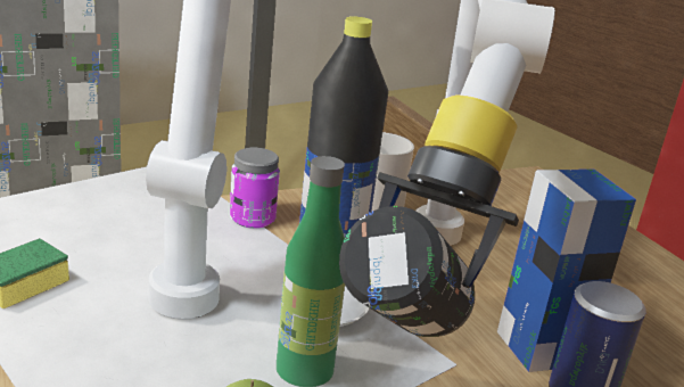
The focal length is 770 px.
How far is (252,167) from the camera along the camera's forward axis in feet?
3.288

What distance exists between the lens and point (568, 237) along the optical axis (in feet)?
2.493

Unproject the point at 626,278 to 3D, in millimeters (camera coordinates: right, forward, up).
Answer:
(378, 1040, -113)

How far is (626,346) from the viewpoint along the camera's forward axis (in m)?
0.740

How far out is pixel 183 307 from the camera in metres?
0.830

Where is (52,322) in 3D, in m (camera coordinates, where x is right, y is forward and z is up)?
(-0.308, 0.809, -0.138)

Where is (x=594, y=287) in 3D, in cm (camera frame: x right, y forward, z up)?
(24.7, 76.5, -9.2)

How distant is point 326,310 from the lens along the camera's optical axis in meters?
0.728

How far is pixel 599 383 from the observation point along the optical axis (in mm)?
755

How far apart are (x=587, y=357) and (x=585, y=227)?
0.125 metres

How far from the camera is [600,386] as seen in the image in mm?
756

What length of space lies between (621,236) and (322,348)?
0.319 m

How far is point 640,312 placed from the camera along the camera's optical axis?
73.4 cm

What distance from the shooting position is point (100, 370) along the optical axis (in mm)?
750
